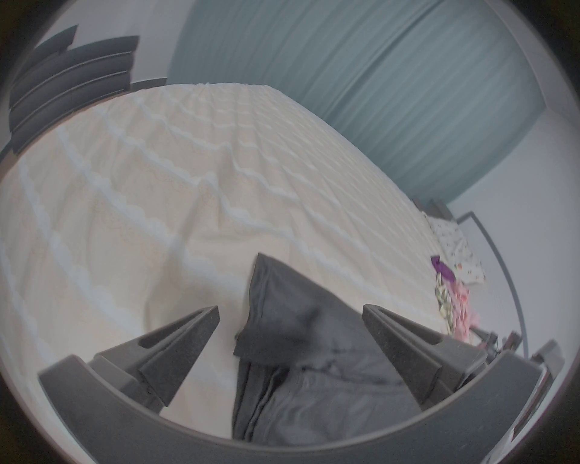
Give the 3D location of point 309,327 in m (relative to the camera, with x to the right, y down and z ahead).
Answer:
(0.019, 0.092, 0.136)

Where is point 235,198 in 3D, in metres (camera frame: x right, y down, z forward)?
(-0.068, -0.042, 0.188)

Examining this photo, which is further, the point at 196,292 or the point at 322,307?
the point at 322,307

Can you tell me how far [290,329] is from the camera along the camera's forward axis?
12.8cm

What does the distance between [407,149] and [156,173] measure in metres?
1.698

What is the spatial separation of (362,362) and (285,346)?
0.339ft

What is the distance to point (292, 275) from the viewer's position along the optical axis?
159mm

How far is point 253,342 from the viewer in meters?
0.109

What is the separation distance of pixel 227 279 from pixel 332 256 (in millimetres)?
148

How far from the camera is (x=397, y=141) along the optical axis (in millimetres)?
1086

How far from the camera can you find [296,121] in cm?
53.8

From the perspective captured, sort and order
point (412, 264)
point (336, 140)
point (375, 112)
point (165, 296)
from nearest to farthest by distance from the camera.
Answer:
point (165, 296), point (412, 264), point (336, 140), point (375, 112)

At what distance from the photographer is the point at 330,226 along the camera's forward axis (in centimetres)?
25.9

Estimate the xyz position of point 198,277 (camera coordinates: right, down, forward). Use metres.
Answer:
(-0.078, 0.039, 0.120)

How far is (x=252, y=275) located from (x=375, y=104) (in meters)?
1.507

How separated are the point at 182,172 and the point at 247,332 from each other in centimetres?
19.5

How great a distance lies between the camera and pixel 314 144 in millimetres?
467

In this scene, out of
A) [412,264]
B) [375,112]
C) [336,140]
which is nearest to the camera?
[412,264]

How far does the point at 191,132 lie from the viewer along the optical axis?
8.32 inches

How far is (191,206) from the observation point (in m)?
0.149

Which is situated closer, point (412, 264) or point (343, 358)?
point (343, 358)

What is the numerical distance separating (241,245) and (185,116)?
0.287 m

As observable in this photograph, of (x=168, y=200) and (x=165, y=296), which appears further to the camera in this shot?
(x=168, y=200)
